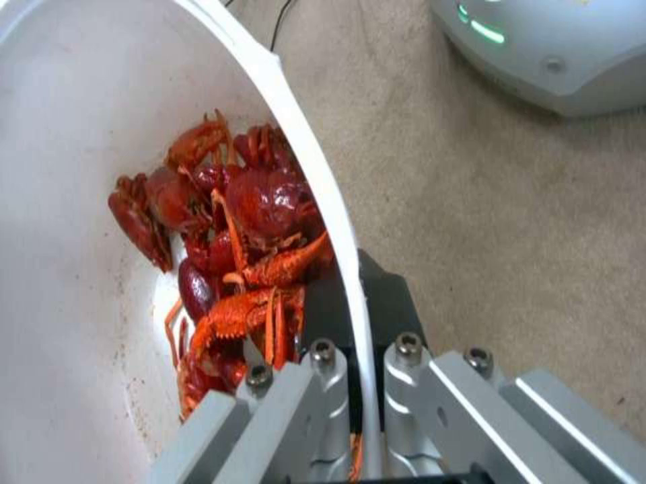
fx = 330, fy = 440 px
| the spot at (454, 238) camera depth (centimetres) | 71 |
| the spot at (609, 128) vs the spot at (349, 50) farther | spot at (349, 50) |
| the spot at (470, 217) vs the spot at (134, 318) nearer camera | spot at (134, 318) |
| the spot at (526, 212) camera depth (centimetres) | 64 |
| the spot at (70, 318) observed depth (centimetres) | 20 |
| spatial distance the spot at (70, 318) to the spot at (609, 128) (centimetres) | 79 |
